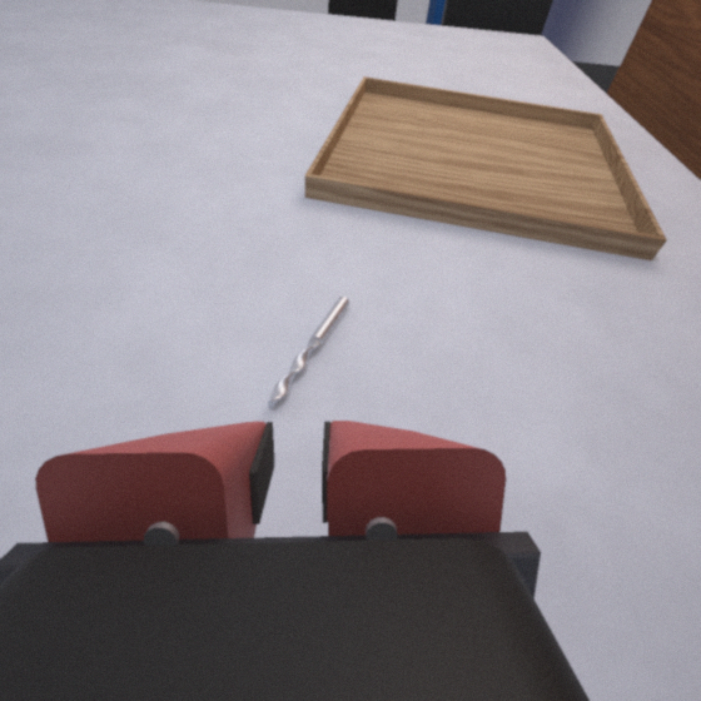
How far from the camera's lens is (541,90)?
53.2 cm

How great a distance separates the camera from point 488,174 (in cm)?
36.1

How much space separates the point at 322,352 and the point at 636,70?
866mm

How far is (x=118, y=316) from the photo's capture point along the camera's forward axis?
0.738 feet

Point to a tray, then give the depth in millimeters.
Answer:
(485,168), 369 millimeters

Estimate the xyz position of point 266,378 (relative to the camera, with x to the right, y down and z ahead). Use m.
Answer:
(-0.041, 0.014, 0.206)

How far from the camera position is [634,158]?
0.416 m

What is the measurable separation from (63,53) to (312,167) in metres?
0.403

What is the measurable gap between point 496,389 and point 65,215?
0.294 m

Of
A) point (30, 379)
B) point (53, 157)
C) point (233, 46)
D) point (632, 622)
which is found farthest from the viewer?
point (233, 46)

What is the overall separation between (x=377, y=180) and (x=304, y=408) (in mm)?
222

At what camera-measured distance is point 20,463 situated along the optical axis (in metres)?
0.169

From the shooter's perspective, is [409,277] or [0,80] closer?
[409,277]

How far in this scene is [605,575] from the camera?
15.9cm

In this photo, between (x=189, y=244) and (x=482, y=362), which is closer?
(x=482, y=362)

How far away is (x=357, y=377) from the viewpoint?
0.691 ft

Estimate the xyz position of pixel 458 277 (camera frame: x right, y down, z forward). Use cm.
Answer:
(7.0, -4.7, 27.0)

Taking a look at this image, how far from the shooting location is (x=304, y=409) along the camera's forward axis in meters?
0.196
